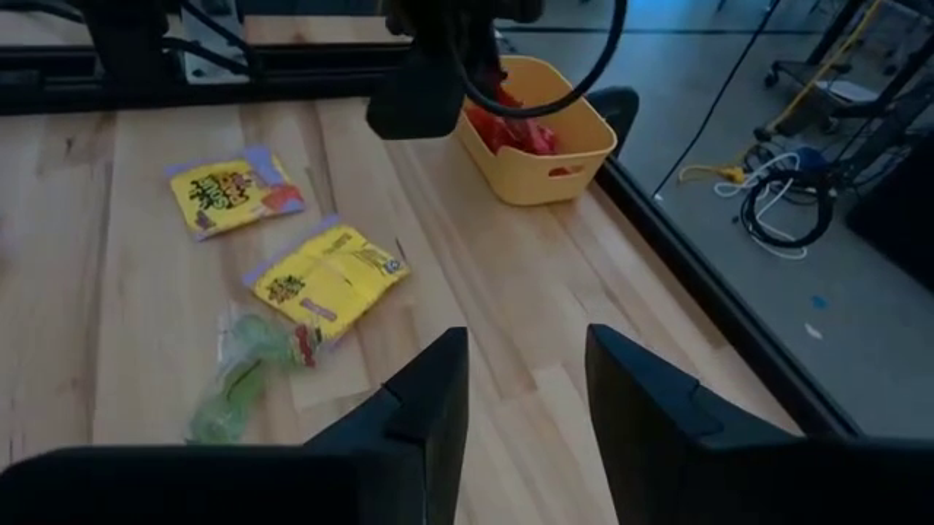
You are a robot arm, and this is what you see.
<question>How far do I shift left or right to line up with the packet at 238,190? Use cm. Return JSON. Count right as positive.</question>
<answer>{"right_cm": -18.3}</answer>
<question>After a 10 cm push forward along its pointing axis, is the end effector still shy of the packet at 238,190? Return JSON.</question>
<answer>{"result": true}</answer>
